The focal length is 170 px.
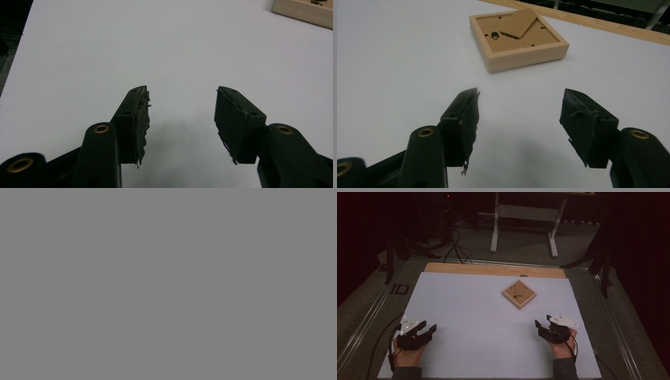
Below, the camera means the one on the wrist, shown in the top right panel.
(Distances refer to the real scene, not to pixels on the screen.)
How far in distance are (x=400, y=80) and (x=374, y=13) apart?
0.227m

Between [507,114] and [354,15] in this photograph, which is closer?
[507,114]

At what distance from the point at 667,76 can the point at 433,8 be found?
0.442m

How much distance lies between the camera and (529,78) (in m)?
0.238

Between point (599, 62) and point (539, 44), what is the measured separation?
10.6 cm

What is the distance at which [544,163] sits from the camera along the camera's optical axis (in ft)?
0.532

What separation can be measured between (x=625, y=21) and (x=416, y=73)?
2.026m

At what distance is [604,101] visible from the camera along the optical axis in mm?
217

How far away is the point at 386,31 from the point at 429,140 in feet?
1.065

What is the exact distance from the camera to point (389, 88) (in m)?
0.215

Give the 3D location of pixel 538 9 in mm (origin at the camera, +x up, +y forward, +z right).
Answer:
(213, 429, 89)

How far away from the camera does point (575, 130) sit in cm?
8.5

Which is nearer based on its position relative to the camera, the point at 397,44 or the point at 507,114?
the point at 507,114

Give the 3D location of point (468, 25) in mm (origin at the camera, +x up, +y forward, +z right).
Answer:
(131, 326, -66)

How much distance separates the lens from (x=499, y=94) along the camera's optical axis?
216 mm

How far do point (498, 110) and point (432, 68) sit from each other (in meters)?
0.118

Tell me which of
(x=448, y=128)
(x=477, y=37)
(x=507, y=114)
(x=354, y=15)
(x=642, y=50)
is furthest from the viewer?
(x=354, y=15)

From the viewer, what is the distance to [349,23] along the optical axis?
1.022 ft

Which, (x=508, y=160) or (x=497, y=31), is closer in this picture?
(x=508, y=160)

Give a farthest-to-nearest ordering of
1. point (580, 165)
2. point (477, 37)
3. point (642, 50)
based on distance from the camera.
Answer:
point (642, 50) > point (477, 37) > point (580, 165)

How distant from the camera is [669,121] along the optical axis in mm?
200

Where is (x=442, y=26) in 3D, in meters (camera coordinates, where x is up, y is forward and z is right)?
(0.125, 0.318, -0.115)

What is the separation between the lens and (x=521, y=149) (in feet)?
0.557
